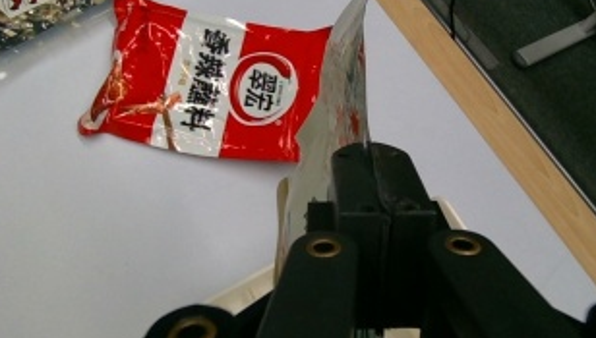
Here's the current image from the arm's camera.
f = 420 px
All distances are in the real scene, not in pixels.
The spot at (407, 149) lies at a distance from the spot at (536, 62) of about 129.9 centimeters.
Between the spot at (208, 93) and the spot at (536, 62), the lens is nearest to the spot at (208, 93).
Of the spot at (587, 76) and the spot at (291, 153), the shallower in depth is the spot at (291, 153).
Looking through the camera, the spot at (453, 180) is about 40.8 centimeters away.
